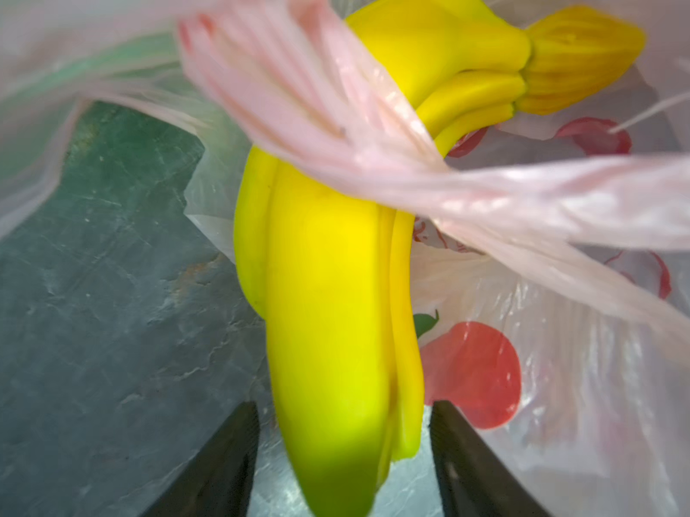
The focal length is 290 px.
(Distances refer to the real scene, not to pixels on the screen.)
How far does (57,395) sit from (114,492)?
0.06 meters

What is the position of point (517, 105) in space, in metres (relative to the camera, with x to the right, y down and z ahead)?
(0.072, -0.060, 0.122)

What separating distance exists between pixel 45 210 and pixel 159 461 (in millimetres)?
142

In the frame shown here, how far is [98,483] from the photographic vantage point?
0.14m

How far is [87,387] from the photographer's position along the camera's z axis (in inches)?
5.81

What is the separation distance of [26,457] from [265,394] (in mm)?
119

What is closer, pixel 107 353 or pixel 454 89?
pixel 454 89

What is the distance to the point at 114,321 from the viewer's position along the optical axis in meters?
0.15

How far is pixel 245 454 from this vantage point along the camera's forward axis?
84 mm

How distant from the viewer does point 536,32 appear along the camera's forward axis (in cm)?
10.8

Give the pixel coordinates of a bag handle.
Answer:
(324,102)

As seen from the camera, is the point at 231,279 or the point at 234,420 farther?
the point at 231,279

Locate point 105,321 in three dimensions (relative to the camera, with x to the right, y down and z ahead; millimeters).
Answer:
(-129, 31, 152)

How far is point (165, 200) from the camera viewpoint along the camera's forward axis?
0.538 ft

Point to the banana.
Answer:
[324, 313]

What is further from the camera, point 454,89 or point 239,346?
point 239,346

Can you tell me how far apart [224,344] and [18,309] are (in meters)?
0.11

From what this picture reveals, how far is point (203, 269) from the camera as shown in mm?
161

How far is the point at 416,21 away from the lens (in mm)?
79
